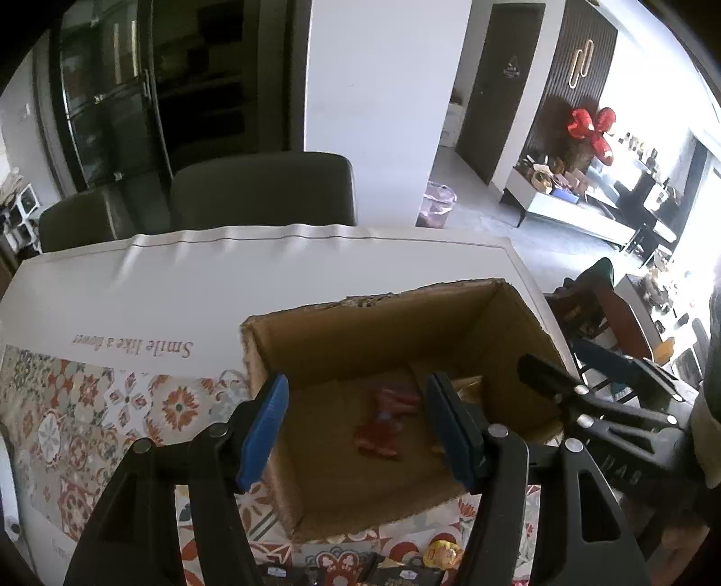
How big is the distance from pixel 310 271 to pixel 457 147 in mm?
3354

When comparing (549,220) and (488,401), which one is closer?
(488,401)

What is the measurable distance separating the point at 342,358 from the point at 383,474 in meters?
0.131

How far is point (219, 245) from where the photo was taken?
0.437 meters

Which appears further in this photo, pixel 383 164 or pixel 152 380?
pixel 383 164

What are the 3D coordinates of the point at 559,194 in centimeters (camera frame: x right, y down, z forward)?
(160.8, -89.4, 164.2)

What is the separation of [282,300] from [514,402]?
32.2 centimetres

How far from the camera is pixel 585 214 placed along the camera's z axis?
5.890 feet

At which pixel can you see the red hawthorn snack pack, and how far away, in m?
(383, 424), 0.272 m

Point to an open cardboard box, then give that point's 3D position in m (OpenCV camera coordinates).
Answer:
[361, 329], at (0.003, 0.019, 0.226)

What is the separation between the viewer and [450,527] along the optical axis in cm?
22.0

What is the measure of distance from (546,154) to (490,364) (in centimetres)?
249.7

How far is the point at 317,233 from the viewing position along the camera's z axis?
0.472 metres

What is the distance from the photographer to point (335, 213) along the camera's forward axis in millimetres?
505

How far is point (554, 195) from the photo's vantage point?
65.01 inches

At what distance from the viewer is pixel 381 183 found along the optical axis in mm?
1231

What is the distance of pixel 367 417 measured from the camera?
0.927 ft

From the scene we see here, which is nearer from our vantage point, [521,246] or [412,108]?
[412,108]

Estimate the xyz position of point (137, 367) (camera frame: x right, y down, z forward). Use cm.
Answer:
(-30.3, 8.3, 28.7)
